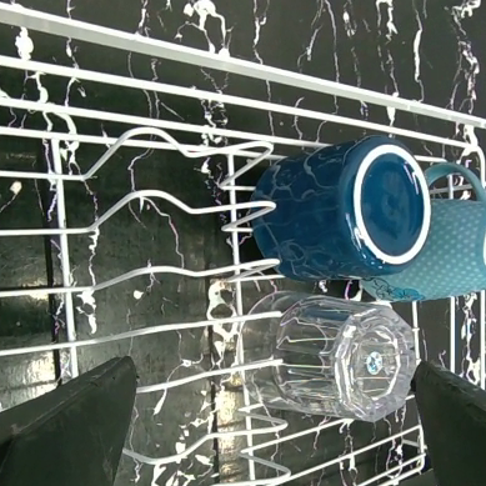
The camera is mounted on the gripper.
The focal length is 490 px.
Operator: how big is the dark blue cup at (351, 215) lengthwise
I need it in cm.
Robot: Around 11.4 centimeters.
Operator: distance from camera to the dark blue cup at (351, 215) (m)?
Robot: Around 0.267 meters.
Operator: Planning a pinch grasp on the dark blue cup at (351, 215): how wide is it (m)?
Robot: Around 0.080 meters.
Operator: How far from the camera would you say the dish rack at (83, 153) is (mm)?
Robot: Around 282 millimeters.
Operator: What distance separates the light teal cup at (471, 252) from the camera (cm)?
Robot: Around 32.2 centimeters.
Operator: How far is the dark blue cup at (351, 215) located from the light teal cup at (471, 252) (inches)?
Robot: Around 4.1 inches.
